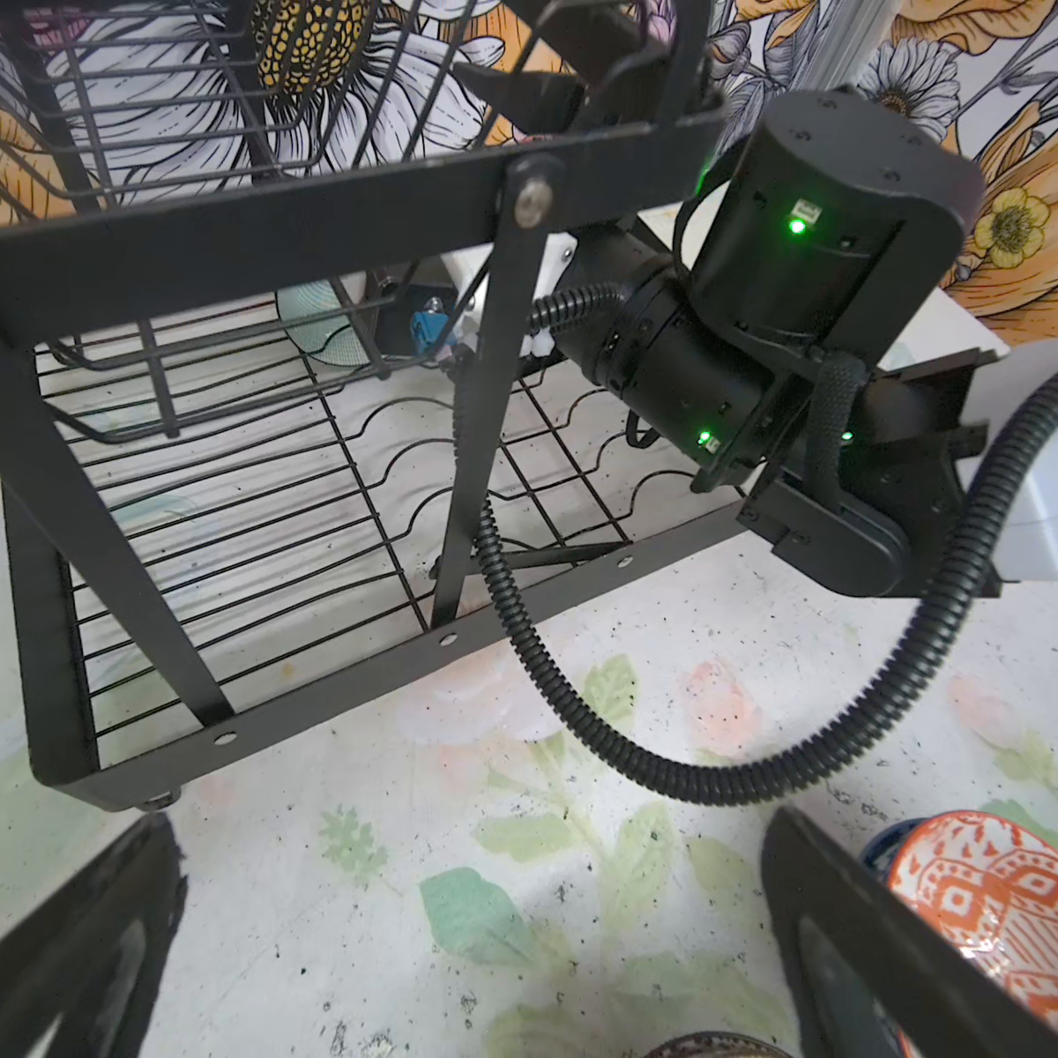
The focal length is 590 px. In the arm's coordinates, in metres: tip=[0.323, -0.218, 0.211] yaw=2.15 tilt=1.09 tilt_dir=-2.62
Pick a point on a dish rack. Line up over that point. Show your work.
Dish rack: at (127, 218)
Where the gripper would land: (415, 923)
Offset right in the picture ≈ -0.056 m
Offset up in the picture ≈ 0.070 m
Picture right, in the arm's axes = (cos(yaw), sin(yaw)) = (cos(2.15), sin(2.15)) = (-0.547, 0.837)
Picture up, in the arm's axes = (-sin(yaw), cos(yaw)) = (-0.837, -0.547)
Move = offset right · picture right + offset up · picture up = -0.056 · (-0.547, 0.837) + 0.070 · (-0.837, -0.547) = (-0.028, -0.085) m
Goal = tip + move = (0.323, -0.218) + (-0.028, -0.085) = (0.295, -0.303) m
Distance to move = √((-0.028)² + (-0.085)²) = 0.089 m
Lined up to begin with (within 0.02 m)? 0.089 ≥ 0.02, so no
